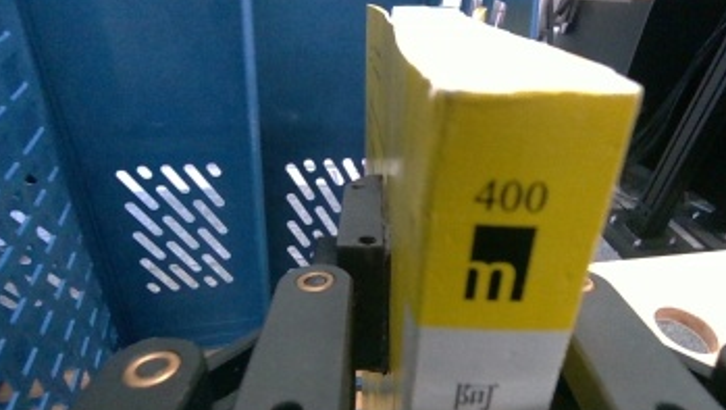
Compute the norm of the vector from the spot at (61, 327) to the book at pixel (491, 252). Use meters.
0.20 meters
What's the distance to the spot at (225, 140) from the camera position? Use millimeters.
229 millimeters
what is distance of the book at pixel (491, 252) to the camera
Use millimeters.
49 millimeters
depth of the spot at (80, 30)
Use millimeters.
189 millimeters
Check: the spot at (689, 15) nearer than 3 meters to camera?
yes
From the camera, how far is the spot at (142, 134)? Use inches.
9 inches
